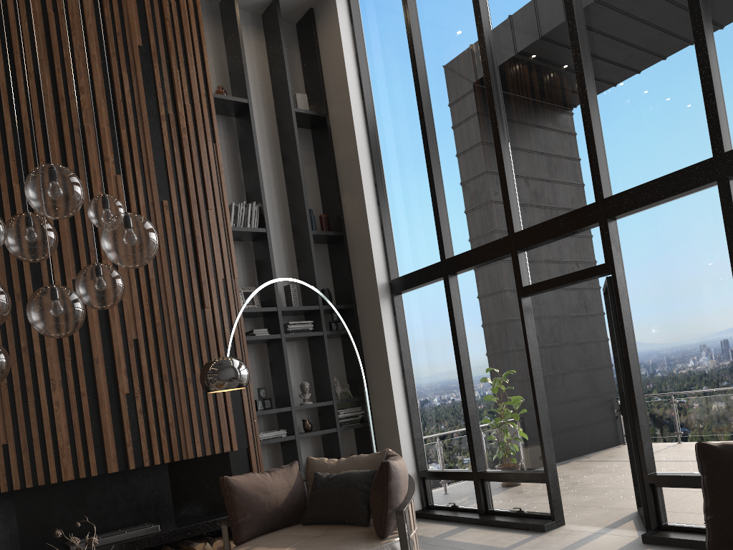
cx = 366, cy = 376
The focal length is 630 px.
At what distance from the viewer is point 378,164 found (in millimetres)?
6775

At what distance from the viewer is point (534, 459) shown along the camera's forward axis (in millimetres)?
5518

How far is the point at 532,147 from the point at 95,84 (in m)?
3.77

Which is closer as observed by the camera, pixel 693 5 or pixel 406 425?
pixel 693 5

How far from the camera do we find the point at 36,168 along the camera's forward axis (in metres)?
2.49

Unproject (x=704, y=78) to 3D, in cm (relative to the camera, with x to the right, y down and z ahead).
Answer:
(215, -190, 399)

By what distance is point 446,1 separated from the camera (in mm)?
5824

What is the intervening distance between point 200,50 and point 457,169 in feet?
8.94

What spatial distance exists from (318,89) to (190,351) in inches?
138

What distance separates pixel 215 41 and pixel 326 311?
122 inches

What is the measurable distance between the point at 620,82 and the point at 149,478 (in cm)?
505

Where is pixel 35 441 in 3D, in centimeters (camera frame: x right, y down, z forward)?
(-256, 50, 484)

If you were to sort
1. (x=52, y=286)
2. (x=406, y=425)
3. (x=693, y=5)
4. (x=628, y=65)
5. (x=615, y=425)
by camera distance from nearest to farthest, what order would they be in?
(x=52, y=286) < (x=693, y=5) < (x=628, y=65) < (x=406, y=425) < (x=615, y=425)

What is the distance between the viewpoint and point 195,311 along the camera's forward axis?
5.71 metres

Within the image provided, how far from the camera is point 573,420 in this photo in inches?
364

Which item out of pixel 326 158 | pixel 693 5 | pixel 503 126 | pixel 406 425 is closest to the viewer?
pixel 693 5

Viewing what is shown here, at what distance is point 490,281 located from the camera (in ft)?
18.8

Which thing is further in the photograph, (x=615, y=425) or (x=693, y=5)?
(x=615, y=425)

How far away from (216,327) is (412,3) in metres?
3.71

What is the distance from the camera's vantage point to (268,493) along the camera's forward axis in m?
4.74

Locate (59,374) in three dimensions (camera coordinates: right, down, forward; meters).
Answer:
(-2.45, -0.02, 4.98)

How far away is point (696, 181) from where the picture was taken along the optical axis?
4092mm

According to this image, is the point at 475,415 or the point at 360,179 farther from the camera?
the point at 360,179
